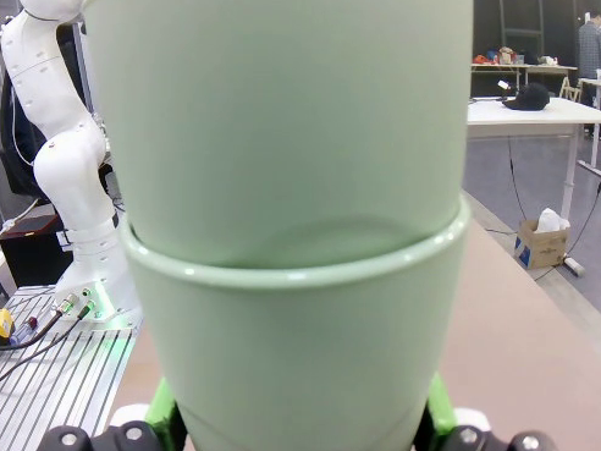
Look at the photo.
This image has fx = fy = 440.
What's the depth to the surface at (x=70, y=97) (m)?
0.726 m
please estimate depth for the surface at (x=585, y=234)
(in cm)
255.6 cm
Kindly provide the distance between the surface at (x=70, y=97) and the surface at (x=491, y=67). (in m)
6.640 m
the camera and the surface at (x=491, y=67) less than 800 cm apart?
yes
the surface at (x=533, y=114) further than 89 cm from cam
yes
